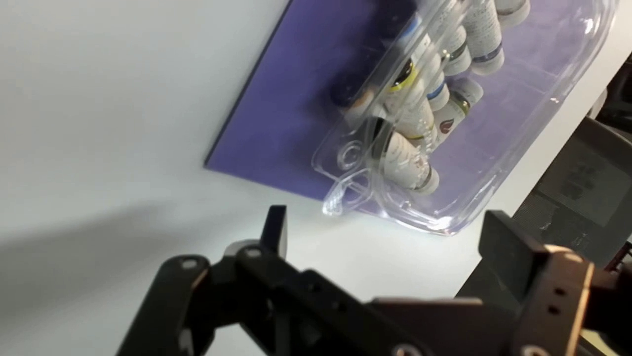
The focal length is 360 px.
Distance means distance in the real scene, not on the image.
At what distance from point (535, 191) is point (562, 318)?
0.601m

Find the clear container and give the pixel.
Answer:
(514, 113)

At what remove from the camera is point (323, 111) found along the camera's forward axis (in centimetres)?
21.9

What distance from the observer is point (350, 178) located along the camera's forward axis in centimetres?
17.0

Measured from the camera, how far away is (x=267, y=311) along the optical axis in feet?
0.343

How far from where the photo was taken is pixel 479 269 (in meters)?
0.611

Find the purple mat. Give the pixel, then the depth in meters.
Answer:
(276,113), 0.202 meters

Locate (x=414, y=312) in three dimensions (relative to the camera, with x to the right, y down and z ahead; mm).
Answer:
(25, 34, 93)

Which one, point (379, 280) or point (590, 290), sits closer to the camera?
point (590, 290)

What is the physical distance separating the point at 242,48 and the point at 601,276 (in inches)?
6.58

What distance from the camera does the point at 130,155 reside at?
171 mm

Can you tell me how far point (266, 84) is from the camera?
18.8 centimetres

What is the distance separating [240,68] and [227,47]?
1.2cm

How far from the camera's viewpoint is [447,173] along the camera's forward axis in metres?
0.325

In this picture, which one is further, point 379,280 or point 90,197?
point 379,280

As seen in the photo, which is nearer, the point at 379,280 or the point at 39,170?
the point at 39,170

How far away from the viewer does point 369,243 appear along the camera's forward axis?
33.8 centimetres

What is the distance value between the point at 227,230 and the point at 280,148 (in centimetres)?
6.4

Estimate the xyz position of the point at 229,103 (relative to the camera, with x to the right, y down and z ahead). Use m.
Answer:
(-0.045, -0.039, 0.184)
